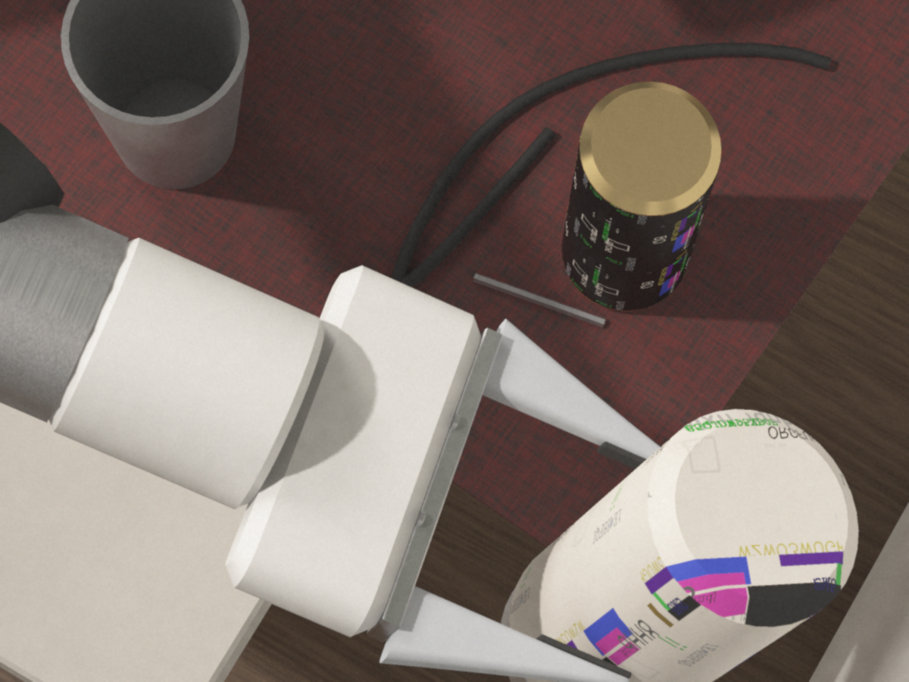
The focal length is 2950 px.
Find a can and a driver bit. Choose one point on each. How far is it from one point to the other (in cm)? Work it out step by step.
Can: at (638, 194), depth ≈ 109.4 cm
Driver bit: at (539, 300), depth ≈ 121.8 cm
Offset across the image ≈ 5.0 cm
Depth offset = 121.8 - 109.4 = 12.4 cm
Straight-line distance = sqrt(offset across the image^2 + depth offset^2) = sqrt(5.0^2 + 12.4^2) = 13.4 cm
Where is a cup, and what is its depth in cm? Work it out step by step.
Position in the image: (161, 80)
Edges: (81, 94), (241, 94)
Span in pixels = 241 - 81 = 160 px
True span ≈ 6.4 cm
Distance from the camera = focal length * true span / span in pixels = 2950 * 6.4 / 160 = 118.0 cm
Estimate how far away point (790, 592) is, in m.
0.84
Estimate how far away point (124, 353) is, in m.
0.86
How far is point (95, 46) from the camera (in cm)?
117.4
